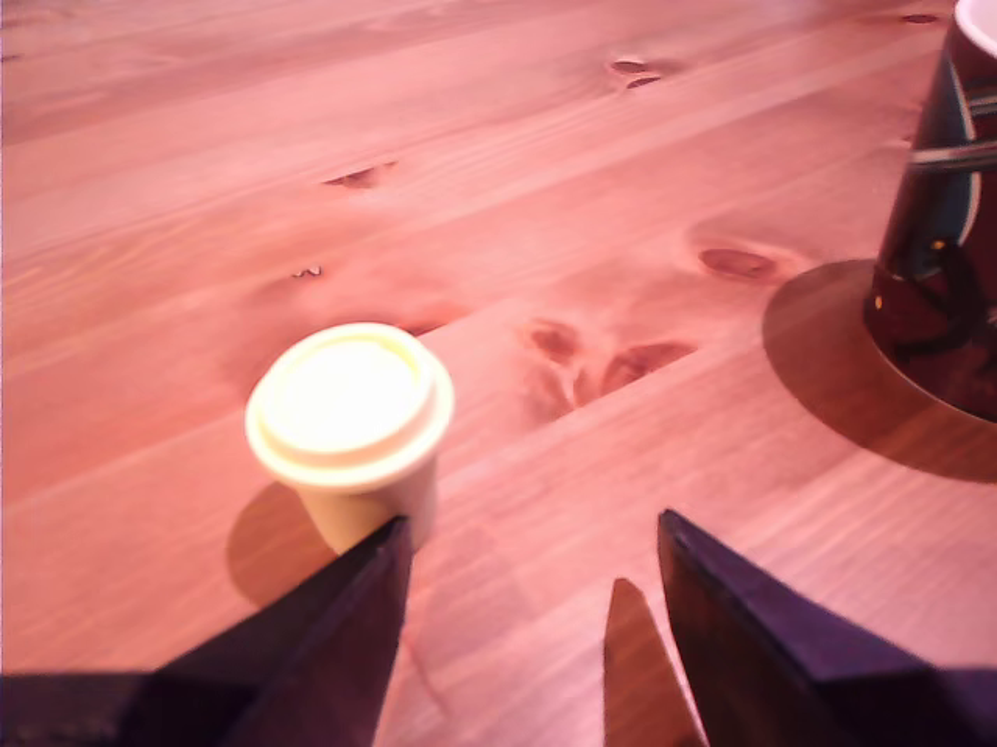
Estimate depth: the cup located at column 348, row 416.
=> ~11.6 centimetres.
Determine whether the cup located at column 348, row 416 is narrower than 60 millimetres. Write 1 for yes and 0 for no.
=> 1
